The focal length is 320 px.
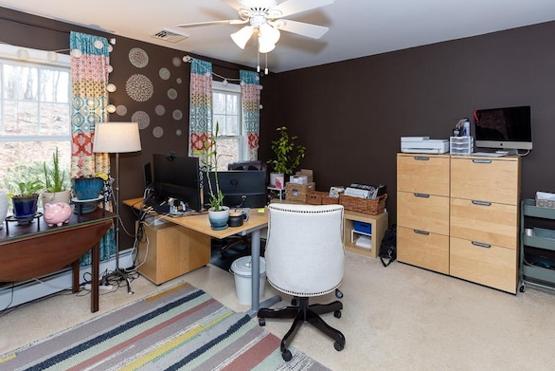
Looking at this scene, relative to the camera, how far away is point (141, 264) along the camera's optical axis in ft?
10.6

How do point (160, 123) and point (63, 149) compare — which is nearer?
point (63, 149)

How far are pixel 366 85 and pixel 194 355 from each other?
347 cm

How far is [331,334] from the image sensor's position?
2078 mm

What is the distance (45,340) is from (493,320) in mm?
3216

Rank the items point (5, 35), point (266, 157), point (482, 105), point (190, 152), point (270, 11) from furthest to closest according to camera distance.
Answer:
point (266, 157), point (190, 152), point (482, 105), point (5, 35), point (270, 11)

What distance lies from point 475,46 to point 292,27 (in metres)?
2.14

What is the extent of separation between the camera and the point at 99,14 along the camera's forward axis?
2745mm

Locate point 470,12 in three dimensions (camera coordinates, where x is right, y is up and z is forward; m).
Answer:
(1.57, 1.41, 2.65)

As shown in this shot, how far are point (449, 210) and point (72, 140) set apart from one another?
3.60 m

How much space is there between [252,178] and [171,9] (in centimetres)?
150

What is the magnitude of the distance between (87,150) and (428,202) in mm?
3343

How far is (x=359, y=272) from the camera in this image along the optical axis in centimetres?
328

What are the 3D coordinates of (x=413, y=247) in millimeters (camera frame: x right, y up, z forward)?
(1437, -652, 3390)

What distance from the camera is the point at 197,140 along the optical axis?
152 inches

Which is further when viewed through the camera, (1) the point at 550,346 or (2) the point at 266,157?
(2) the point at 266,157

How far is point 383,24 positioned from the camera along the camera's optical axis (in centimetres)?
289

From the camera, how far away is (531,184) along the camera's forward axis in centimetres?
301

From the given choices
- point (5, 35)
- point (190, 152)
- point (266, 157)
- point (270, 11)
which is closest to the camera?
point (270, 11)

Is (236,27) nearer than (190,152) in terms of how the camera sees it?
Yes

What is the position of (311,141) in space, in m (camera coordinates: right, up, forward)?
(0.49, 0.63, 4.66)

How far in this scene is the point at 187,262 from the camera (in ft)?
10.5

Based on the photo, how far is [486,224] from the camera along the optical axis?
9.53ft
